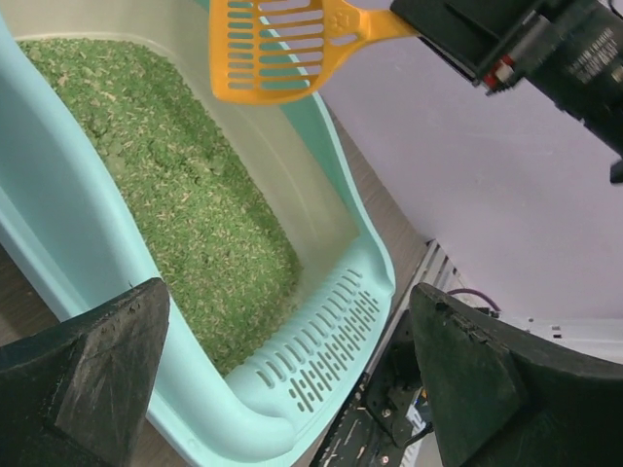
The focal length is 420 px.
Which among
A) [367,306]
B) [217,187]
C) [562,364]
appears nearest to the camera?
[562,364]

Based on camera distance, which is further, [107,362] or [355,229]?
[355,229]

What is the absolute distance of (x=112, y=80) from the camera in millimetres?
447

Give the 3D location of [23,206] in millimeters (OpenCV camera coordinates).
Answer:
(-180, -17, 254)

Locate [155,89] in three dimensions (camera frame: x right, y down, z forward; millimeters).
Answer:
(-183, -168, 484)

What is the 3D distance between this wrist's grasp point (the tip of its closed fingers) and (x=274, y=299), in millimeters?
345

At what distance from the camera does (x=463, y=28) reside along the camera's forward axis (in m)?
0.279

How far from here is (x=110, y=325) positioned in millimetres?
99

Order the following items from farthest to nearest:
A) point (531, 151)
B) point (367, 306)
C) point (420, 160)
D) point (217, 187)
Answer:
point (420, 160) → point (531, 151) → point (217, 187) → point (367, 306)

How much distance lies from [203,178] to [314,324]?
0.211m

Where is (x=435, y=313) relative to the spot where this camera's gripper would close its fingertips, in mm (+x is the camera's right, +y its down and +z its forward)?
(44, 4, -28)

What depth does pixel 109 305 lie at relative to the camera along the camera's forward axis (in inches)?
4.41

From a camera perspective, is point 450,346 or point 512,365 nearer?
point 512,365

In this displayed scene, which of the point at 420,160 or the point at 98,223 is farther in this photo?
the point at 420,160

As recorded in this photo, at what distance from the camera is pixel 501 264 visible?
789 millimetres

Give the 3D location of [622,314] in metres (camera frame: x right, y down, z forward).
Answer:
(0.529, 0.139, 0.729)

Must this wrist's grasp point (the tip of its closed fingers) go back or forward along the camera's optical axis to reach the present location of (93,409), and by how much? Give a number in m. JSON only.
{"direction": "back", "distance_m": 0.058}

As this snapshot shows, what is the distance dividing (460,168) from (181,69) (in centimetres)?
48.2

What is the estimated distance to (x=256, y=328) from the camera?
17.88 inches

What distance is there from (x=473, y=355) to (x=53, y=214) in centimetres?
25.0

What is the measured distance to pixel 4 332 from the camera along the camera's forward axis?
0.302 m

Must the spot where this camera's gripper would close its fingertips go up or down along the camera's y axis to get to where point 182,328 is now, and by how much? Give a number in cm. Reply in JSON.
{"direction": "down", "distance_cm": 4.2}

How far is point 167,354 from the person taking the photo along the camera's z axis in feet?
0.853

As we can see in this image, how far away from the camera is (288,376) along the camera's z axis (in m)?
0.337

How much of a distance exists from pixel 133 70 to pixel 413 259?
53.0cm

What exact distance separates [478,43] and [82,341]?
11.33 inches

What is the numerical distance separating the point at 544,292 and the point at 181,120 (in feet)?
2.249
